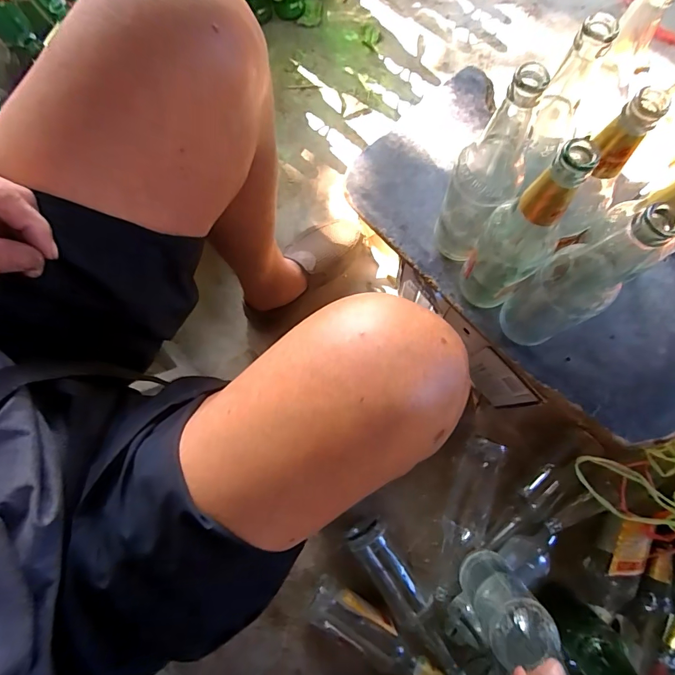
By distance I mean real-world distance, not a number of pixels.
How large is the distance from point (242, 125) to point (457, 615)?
66.2 cm

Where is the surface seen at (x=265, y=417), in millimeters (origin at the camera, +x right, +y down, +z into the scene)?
(-39, 45, 234)

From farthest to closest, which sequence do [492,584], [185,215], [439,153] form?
[439,153], [492,584], [185,215]

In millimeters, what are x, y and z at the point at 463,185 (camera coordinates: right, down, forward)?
(126, -149, 395)

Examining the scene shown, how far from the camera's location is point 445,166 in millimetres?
566

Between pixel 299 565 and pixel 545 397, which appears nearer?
pixel 545 397

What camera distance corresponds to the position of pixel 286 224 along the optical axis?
81.1cm

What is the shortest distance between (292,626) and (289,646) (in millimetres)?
30

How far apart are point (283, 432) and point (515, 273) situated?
0.294m

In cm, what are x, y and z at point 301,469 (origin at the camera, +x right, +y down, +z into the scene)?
(-1.8, 7.1, 22.2)

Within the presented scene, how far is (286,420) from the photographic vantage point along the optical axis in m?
0.228

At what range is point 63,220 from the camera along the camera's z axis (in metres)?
0.325

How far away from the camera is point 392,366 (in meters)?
0.216

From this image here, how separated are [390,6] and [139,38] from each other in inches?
34.00

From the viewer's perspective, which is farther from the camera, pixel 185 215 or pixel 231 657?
pixel 231 657

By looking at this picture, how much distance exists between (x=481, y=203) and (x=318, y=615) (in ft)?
2.147

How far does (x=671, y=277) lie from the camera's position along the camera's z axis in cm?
50.2

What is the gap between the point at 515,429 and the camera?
2.327 ft

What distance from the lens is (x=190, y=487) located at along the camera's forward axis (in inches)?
9.94

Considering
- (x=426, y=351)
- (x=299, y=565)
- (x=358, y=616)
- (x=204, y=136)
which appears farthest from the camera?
(x=299, y=565)

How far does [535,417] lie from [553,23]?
84.7 centimetres

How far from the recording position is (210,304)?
80.4 centimetres

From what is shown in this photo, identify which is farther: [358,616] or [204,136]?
[358,616]
